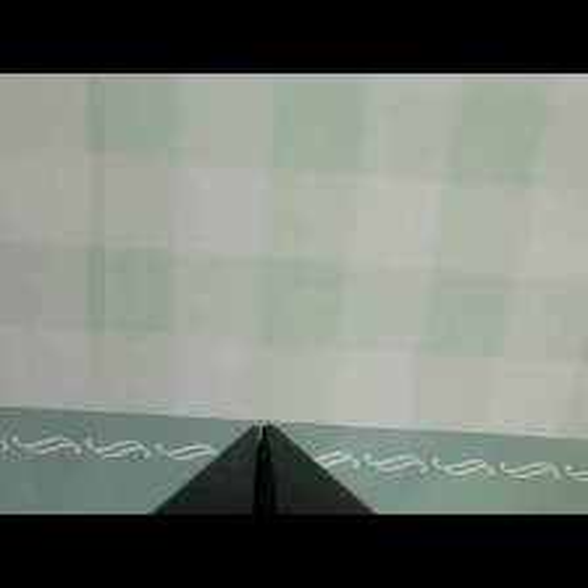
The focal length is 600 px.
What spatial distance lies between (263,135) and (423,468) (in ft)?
0.630

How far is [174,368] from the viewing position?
0.996 ft

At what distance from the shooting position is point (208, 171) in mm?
277

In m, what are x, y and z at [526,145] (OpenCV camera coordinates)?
(0.126, -0.084, 0.280)

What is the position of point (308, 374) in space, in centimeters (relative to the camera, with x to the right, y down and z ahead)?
(2.7, 2.4, 30.7)

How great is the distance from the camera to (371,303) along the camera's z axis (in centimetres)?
29.8

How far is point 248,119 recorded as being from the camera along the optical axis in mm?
271

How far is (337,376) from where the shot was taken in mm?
308

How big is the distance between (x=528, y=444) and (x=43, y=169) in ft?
0.924

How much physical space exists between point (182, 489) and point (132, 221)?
0.170 meters

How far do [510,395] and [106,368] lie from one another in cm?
20.9

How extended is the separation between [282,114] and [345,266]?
0.251 ft

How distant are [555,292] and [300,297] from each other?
0.127 meters

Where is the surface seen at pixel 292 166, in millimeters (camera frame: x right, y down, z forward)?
(17, -74, 278)

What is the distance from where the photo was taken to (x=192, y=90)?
267mm

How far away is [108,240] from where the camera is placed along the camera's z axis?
11.19 inches

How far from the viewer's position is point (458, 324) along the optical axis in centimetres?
30.3

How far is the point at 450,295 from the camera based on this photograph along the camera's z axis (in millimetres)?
299
